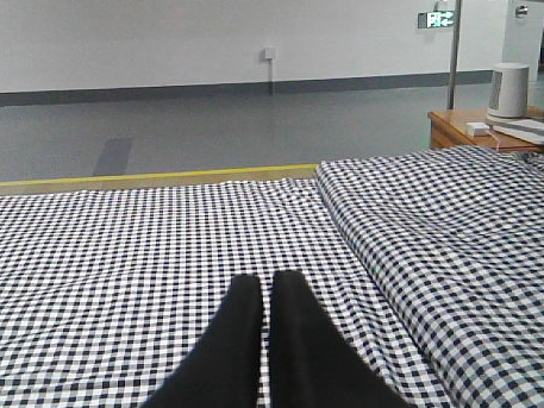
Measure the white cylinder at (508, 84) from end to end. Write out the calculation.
True size ≈ 17.8 cm
Opposite edges: (507, 117), (509, 63)
Size in pixels = √((509 − 507)² + (117 − 63)²) = 54 px
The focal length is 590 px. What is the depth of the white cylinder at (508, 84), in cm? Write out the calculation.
Depth = focal length × true size / size in pixels = 590 × 17.8 / 54 = 194.5 cm
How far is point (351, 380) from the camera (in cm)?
7.8
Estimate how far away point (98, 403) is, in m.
0.77
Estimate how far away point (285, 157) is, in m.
3.29
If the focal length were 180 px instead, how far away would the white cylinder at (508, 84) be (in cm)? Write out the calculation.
Depth = focal length × true size / size in pixels = 180 × 17.8 / 54 = 59.3 cm
